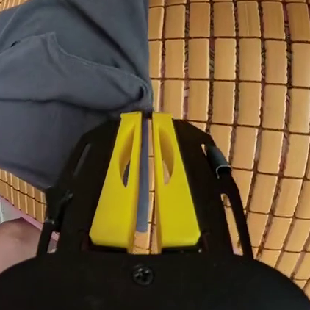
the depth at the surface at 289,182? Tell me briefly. From the lens, the surface at 289,182 is about 17.7 centimeters away.
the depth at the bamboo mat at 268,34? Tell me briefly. From the lens, the bamboo mat at 268,34 is about 15.4 centimeters away.
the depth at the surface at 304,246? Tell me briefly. From the lens, the surface at 304,246 is about 18.2 centimeters away.
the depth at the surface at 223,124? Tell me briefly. From the lens, the surface at 223,124 is about 19.1 centimeters away.
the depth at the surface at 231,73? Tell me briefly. From the lens, the surface at 231,73 is about 17.6 centimeters away.
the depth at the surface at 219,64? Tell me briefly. From the lens, the surface at 219,64 is about 17.8 centimeters away.
